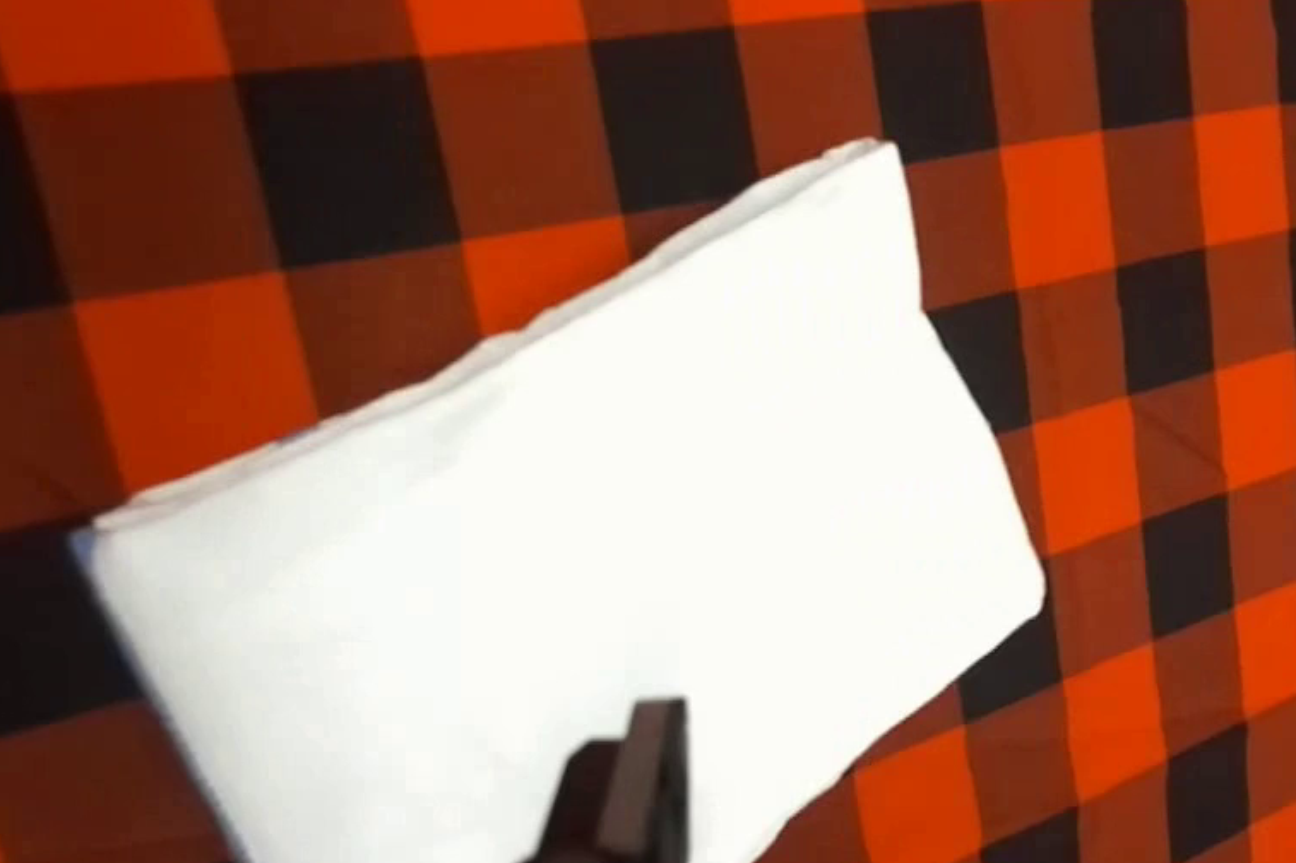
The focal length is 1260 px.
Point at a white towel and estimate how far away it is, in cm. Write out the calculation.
Pixel: (678, 504)
Edge pixels: (214, 807), (981, 420)
Size in pixels = √((981 - 214)² + (807 - 420)²) = 859 px
Physical size ≈ 21.6 cm
Depth = focal length × physical size / size in pixels = 1260 × 21.6 / 859 = 31.7 cm
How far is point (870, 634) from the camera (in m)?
0.34
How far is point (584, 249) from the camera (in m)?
0.30
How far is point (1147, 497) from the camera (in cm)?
40.4
